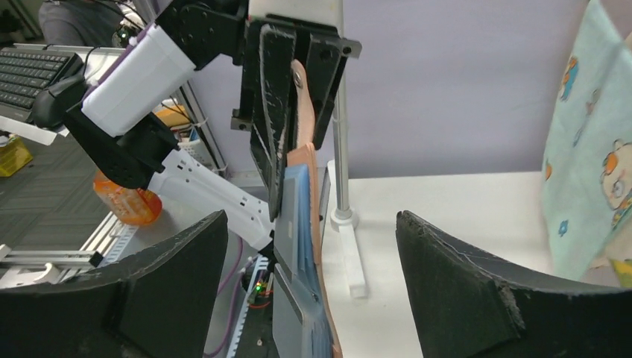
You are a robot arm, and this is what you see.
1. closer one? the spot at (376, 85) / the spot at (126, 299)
That would be the spot at (126, 299).
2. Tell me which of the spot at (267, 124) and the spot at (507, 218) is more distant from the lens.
I'd go with the spot at (507, 218).
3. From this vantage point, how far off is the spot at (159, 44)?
Close to 0.309 m.
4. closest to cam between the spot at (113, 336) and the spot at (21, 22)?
The spot at (113, 336).
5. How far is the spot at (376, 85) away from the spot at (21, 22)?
I get 4.772 m.
